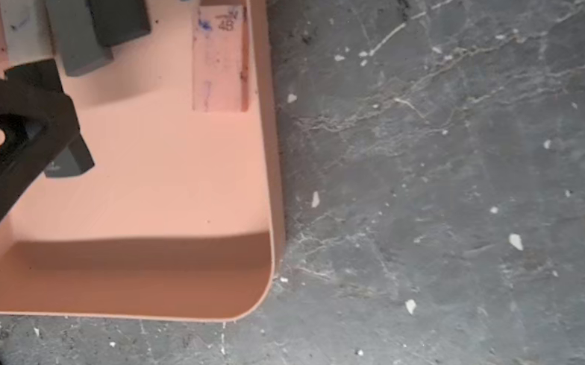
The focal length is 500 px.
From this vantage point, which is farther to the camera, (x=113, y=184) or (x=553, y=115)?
(x=113, y=184)

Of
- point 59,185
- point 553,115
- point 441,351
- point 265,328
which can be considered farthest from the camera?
point 59,185

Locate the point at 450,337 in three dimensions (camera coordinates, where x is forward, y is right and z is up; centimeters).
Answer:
(22.8, 7.0, -6.6)

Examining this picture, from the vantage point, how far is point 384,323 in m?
0.236

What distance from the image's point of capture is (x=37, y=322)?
29.6 centimetres

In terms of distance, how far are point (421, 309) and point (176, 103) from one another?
5.89 inches

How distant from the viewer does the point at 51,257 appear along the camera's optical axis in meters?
0.283

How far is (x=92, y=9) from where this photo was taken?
0.245m

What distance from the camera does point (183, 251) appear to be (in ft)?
0.850

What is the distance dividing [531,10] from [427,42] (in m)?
0.039

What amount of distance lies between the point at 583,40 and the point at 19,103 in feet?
0.693

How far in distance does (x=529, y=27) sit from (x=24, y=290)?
27.1 cm

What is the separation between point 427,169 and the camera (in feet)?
0.732

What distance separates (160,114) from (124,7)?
0.050 meters

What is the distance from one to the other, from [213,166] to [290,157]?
4.0cm

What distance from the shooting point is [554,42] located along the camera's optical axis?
206 mm

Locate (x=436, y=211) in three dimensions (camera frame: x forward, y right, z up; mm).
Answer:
(224, 62, -13)

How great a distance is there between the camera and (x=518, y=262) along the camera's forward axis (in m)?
0.217

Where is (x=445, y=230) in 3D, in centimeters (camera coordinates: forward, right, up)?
(22.4, 6.6, -2.0)

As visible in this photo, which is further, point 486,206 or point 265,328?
point 265,328

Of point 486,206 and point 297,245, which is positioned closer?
point 486,206

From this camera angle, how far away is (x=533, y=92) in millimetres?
209

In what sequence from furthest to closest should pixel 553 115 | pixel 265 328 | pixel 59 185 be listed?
pixel 59 185, pixel 265 328, pixel 553 115
